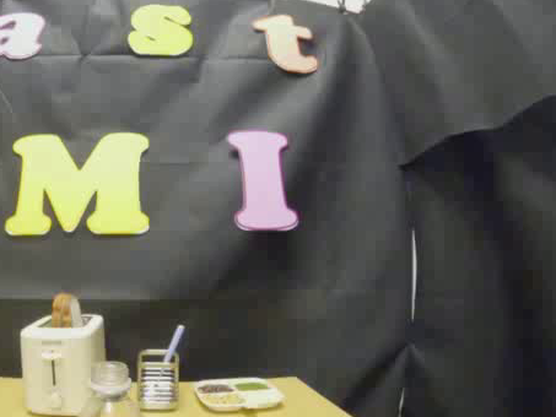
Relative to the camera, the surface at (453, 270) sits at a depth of 88.7 centimeters.
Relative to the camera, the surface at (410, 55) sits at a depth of 101.7 centimeters.
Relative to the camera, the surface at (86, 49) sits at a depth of 97.2 centimeters.
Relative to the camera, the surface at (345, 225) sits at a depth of 102.8 centimeters.
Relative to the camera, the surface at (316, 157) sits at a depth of 106.0 centimeters.
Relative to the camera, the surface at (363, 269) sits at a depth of 100.1 centimeters.
